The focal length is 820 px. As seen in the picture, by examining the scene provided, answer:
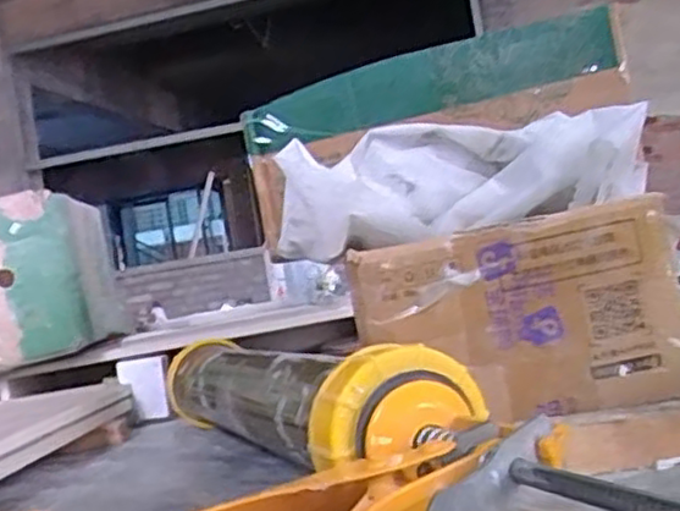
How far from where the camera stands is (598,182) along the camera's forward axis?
418mm

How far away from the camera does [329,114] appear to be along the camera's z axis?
57.2 cm

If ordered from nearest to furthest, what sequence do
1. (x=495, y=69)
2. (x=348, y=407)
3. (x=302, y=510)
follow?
1. (x=302, y=510)
2. (x=348, y=407)
3. (x=495, y=69)

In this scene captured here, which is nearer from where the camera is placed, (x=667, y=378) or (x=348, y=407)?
(x=348, y=407)

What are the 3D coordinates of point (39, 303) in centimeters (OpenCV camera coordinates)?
(-30.1, 4.8, 83.4)

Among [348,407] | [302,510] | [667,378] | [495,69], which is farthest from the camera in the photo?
[495,69]

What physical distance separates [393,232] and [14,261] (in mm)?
542

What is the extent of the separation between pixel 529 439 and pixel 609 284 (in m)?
0.196

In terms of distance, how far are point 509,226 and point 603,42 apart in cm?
15.6

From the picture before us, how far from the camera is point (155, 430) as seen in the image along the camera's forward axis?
71.4cm

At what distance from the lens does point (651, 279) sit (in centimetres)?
41.7

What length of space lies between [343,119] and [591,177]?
0.203 meters

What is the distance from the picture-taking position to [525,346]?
42.3 centimetres

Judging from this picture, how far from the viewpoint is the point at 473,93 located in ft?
1.785

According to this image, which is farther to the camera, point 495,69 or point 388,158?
point 495,69

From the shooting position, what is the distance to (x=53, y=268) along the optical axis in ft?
2.773

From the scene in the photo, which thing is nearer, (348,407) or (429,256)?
(348,407)

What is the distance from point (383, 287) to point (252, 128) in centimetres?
20.1

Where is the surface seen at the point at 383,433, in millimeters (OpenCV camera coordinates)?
(16, 65, 299)

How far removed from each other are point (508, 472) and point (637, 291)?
0.210 m

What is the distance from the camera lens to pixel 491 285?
1.387 feet

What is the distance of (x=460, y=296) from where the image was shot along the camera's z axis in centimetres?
42.3

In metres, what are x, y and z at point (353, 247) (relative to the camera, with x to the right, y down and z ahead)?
(0.007, -0.004, 0.440)
